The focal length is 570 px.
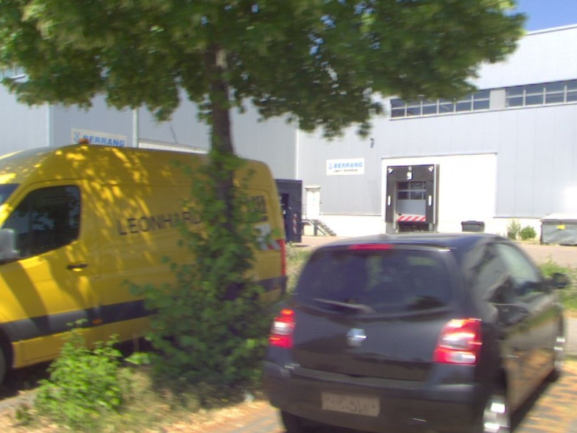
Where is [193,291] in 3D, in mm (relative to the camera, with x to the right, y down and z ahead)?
(-1019, 788, 6286)

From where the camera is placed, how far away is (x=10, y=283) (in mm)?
5884

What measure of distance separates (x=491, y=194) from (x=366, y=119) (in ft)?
95.2

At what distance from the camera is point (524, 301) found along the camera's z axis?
13.6 ft

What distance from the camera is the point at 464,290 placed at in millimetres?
3410

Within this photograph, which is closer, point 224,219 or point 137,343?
point 224,219

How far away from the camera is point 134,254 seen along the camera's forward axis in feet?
23.1

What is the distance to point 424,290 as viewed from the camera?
3569 millimetres

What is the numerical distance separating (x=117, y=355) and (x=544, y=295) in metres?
5.31

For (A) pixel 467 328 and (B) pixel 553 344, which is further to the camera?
(B) pixel 553 344

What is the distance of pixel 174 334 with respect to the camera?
19.7 ft

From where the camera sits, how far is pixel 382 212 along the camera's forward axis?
36842mm

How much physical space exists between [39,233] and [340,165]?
33.0 meters

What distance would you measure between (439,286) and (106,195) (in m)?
4.55

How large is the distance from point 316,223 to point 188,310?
32.6 metres

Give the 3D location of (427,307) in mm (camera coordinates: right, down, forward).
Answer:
(854, 537, 3428)

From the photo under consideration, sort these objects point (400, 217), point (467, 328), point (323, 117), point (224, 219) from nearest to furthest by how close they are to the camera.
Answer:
point (467, 328) < point (224, 219) < point (323, 117) < point (400, 217)

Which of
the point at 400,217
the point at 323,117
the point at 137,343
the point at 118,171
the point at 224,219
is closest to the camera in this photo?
the point at 224,219

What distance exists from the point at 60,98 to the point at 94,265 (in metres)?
1.95

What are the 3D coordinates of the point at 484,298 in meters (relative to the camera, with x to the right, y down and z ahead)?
(1.27, 0.51, 3.58)

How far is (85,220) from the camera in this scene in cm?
660

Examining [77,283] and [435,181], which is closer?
[77,283]

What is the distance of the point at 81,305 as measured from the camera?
648 cm
